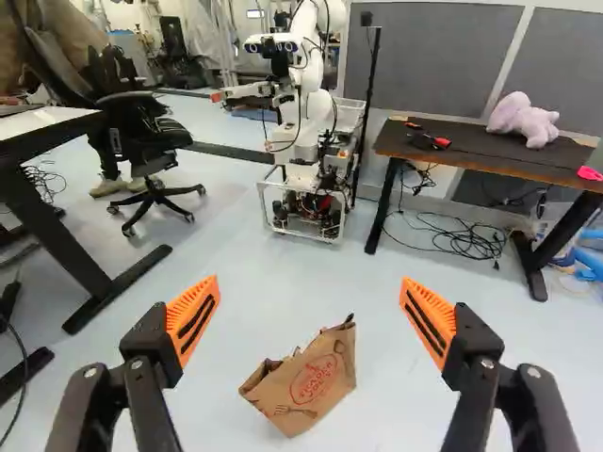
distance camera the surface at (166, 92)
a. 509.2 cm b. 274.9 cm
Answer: a.
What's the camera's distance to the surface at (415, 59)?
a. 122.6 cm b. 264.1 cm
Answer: a.
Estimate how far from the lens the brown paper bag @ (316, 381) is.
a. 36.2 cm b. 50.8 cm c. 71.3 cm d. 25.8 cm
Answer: c.
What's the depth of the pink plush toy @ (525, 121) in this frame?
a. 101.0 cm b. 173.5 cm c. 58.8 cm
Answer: a.
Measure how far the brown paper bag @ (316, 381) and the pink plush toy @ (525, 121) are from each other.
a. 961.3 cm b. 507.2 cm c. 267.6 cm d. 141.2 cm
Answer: d.
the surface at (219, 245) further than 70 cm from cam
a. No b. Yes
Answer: b.
